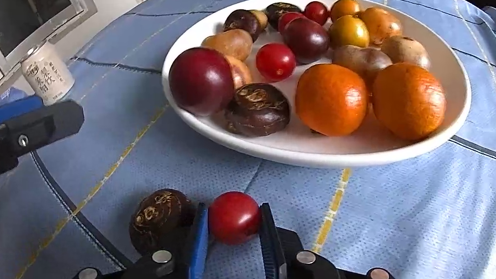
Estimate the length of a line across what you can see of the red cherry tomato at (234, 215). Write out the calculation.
True span ≈ 2.7 cm
Edge pixels: (234, 245), (235, 191)
Apparent span = √((235 - 234)² + (245 - 191)²) = 54 px
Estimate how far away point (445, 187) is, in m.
0.112
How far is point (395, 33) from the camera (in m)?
0.173
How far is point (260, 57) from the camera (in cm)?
17.8
